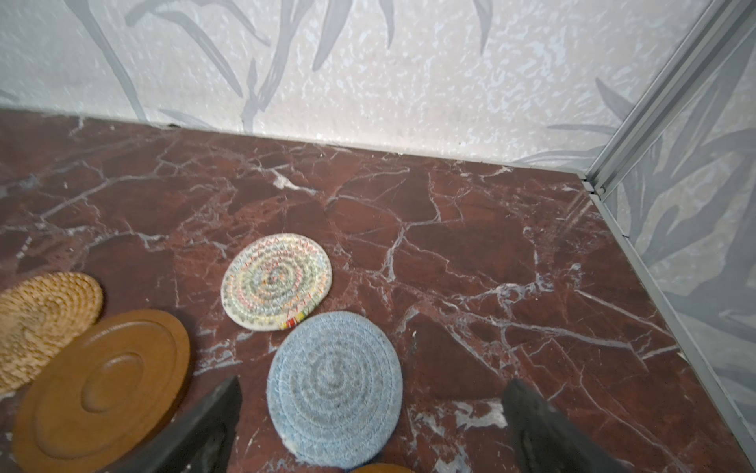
how much left or right till im lined up with the grey-blue coaster at (x=335, y=389)
left by 27 millimeters
How much further along its pointing direction must the tool tip go to reach the level of the grey-blue coaster at (x=335, y=389)?
74 millimeters
